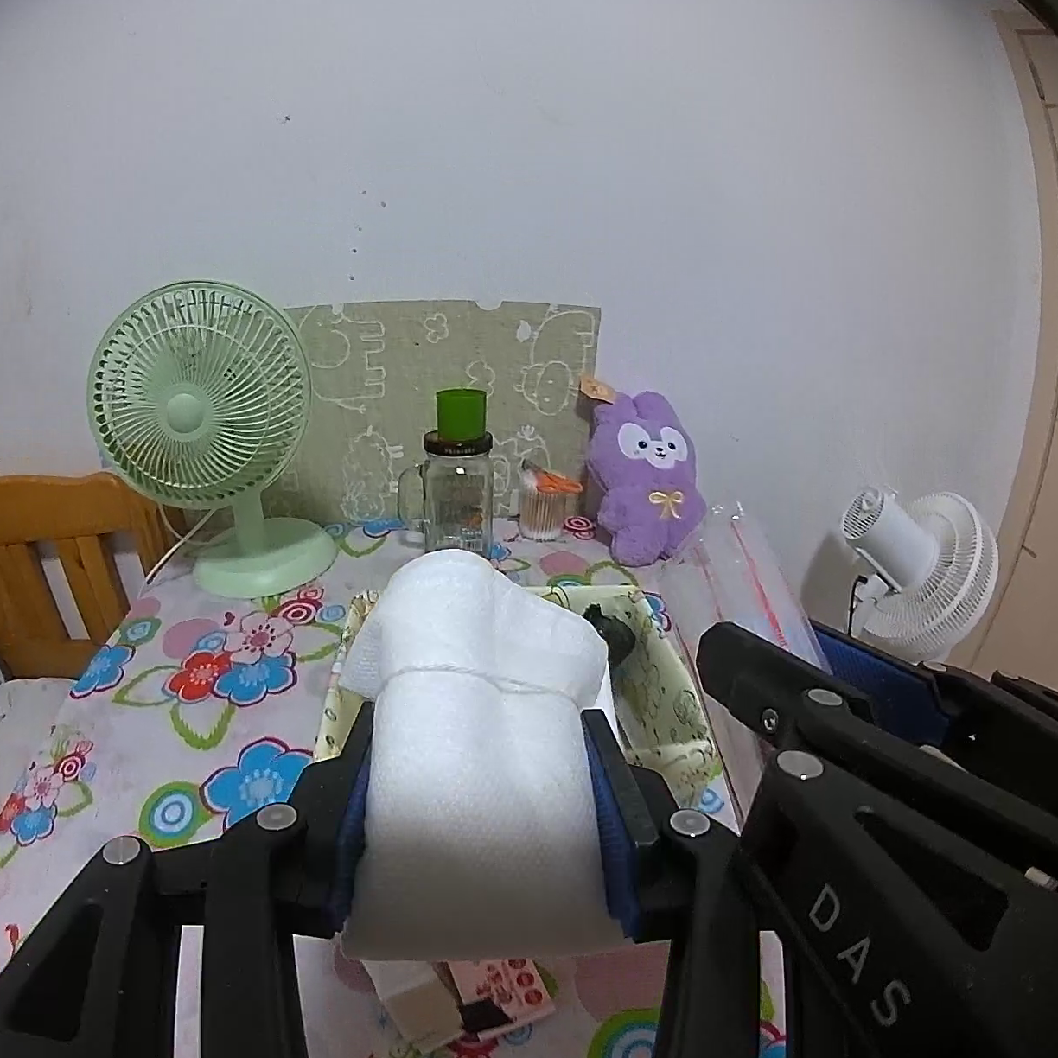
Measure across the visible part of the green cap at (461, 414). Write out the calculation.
True size ≈ 5.5 cm
Opposite edges: (461, 388), (461, 442)
Size in the image = 442 - 388 = 54 px
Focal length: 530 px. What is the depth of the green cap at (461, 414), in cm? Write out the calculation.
Distance = focal length * true size / size in the image = 530 * 5.5 / 54 = 54.0 cm
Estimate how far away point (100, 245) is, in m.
0.45
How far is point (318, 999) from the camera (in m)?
0.20
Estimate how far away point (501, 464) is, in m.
0.68
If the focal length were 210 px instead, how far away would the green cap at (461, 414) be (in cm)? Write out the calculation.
Distance = focal length * true size / size in the image = 210 * 5.5 / 54 = 21.4 cm
